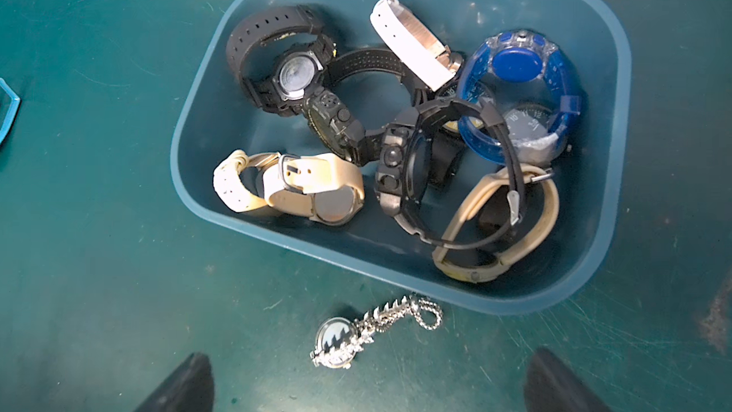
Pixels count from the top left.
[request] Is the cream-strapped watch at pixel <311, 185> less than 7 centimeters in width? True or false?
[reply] true
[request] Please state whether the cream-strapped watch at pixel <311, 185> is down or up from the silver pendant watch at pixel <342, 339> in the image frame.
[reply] up
